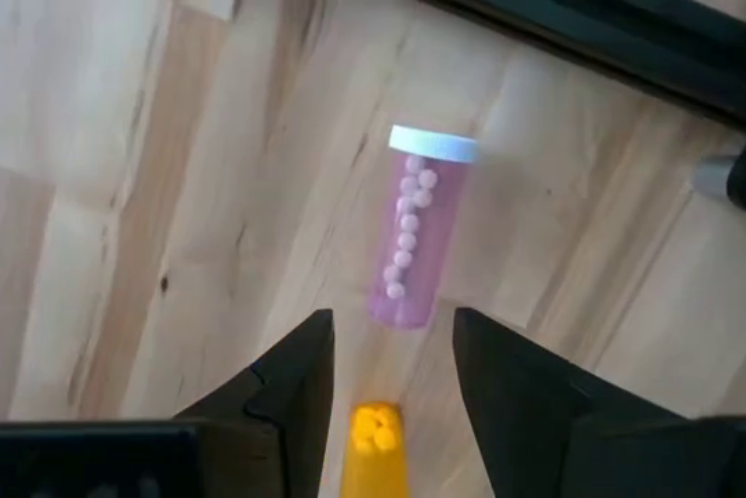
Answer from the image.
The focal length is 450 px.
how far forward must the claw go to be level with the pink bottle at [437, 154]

1.8 in

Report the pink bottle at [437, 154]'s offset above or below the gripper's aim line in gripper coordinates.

Up by 1.3 in

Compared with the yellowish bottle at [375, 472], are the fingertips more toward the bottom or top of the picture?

Top

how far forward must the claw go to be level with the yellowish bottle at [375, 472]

0.8 in

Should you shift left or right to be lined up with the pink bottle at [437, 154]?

Right

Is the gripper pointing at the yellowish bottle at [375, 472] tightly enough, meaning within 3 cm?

No

